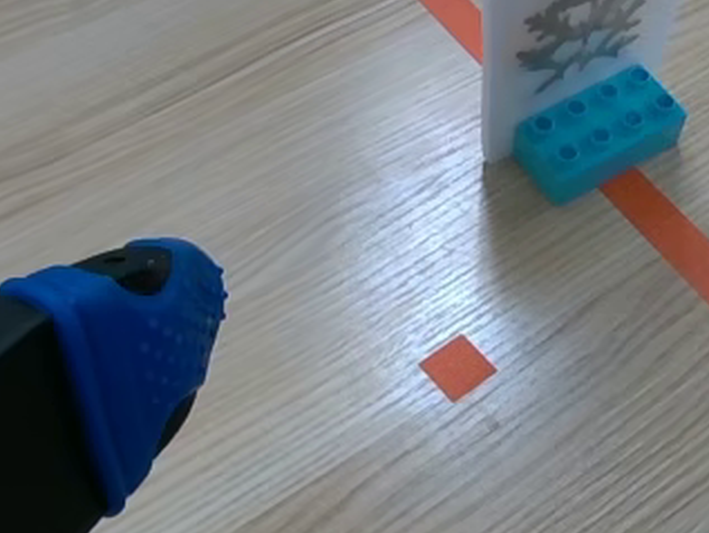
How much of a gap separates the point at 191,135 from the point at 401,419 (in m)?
0.156

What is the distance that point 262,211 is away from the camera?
1.174 ft

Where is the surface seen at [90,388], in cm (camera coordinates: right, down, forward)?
(-2.6, 1.2, 9.4)

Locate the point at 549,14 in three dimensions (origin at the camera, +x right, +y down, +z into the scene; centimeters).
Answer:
(6.7, -8.7, 29.4)

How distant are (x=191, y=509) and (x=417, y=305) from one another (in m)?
0.104

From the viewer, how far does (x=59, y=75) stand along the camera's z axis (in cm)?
40.8

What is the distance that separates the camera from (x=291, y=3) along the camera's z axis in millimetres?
417

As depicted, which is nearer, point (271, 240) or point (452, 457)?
point (452, 457)

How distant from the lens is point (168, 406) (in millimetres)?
107

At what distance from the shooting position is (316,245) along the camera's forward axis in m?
0.347

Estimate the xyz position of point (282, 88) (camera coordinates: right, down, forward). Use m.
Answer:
(-0.030, -0.078, 0.390)

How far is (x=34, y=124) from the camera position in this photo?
394 mm

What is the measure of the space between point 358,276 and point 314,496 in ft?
0.275

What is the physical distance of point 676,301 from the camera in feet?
1.038

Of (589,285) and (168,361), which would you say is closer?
(168,361)

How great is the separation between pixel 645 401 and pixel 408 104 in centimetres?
16.2

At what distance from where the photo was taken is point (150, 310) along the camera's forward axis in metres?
0.101

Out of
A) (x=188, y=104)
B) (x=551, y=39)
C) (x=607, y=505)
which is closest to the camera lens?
(x=607, y=505)

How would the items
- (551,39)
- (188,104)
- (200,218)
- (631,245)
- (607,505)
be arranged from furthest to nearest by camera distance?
(188,104) > (200,218) > (631,245) > (551,39) > (607,505)

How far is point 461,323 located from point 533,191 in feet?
0.216

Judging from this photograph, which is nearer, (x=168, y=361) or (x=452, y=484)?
(x=168, y=361)

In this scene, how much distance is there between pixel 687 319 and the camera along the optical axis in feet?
1.024

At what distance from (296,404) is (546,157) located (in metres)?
0.131
